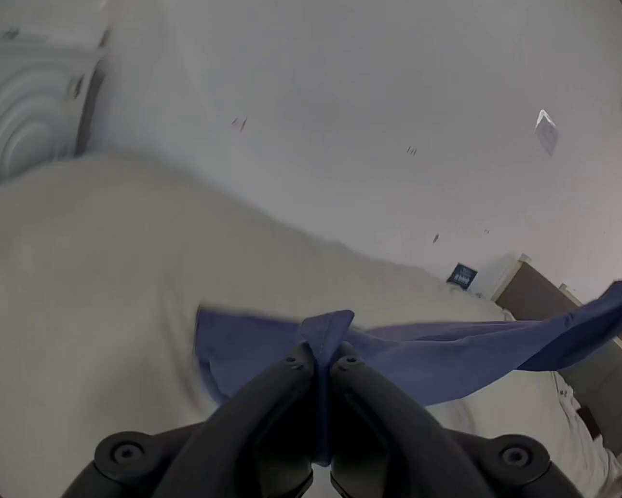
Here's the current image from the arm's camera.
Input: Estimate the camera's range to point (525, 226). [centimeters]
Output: About 123.4 cm
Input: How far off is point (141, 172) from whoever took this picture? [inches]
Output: About 29.6 in
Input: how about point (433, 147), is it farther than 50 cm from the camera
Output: Yes
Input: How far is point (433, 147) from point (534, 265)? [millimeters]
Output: About 1147 mm
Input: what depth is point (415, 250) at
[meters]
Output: About 1.220 m
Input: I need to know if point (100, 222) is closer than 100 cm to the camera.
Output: Yes
